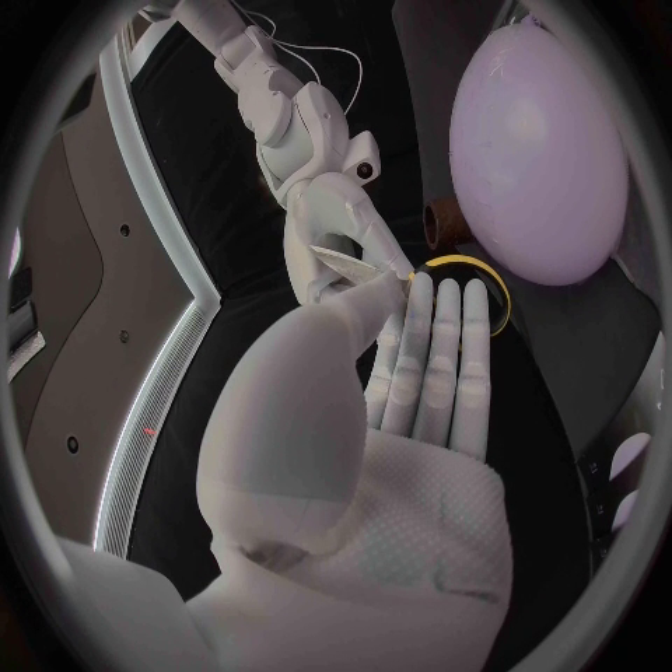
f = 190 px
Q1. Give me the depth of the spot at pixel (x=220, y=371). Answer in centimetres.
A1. roughly 102.2 centimetres

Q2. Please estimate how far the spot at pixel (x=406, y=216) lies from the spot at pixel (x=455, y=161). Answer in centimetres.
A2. roughly 118.4 centimetres

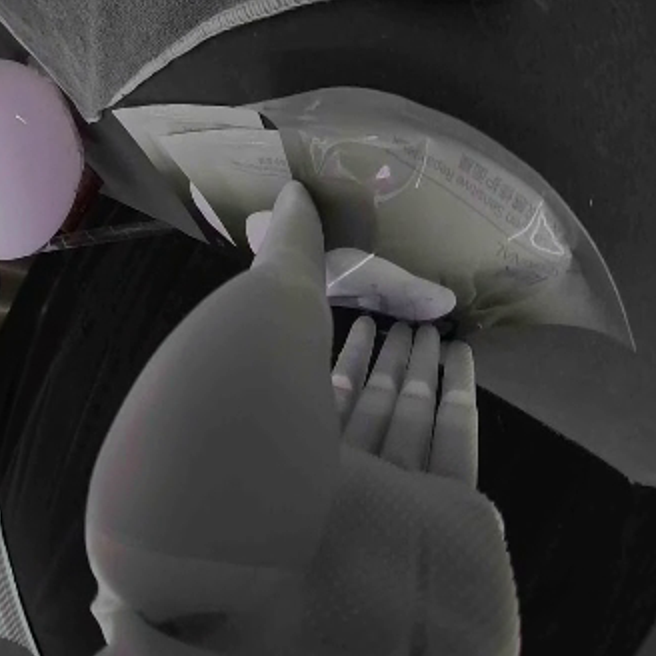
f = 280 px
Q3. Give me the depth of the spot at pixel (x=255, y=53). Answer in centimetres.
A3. roughly 7.5 centimetres

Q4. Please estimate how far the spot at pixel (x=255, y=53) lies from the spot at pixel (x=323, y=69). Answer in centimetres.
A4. roughly 2.7 centimetres

